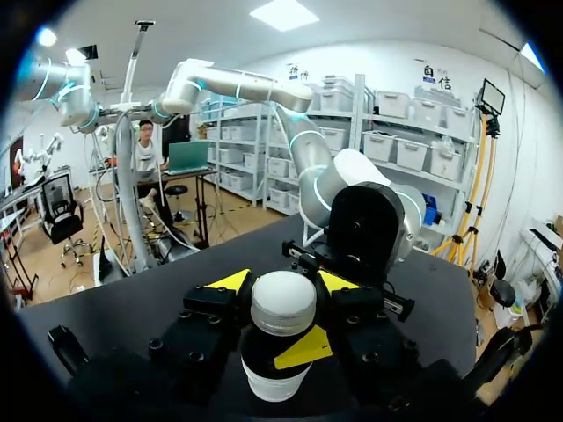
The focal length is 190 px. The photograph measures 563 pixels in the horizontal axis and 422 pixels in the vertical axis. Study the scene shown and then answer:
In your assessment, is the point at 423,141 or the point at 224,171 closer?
the point at 423,141

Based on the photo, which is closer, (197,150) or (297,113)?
(297,113)

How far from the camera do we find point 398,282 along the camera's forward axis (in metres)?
0.362

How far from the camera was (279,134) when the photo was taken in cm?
220.9

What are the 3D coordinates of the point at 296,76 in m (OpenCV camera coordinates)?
(0.160, -1.964, 2.312)

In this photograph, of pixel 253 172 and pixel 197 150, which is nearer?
pixel 197 150

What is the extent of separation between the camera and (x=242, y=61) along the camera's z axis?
278.0 cm

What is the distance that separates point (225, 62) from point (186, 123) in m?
1.927

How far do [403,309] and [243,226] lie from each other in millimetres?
2074

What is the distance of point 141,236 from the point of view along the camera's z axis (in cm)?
87.8

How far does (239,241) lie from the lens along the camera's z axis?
19.67 inches

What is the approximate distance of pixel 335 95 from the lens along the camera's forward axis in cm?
153.8

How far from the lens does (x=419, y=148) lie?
1173mm

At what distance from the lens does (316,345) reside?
0.089m

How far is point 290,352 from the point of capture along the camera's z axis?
0.084m

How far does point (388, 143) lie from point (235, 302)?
1687 millimetres

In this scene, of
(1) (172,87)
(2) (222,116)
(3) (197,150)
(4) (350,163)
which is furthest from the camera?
(2) (222,116)

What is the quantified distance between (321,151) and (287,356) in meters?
0.416

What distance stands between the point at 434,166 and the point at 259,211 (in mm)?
2146

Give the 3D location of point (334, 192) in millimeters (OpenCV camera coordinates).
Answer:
(85, -25, 313)

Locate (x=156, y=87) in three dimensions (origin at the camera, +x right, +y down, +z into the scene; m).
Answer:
(-3.196, -2.945, 3.022)

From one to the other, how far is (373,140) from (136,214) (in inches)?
73.74

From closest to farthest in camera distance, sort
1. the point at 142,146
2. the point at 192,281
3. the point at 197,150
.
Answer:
the point at 192,281 → the point at 197,150 → the point at 142,146
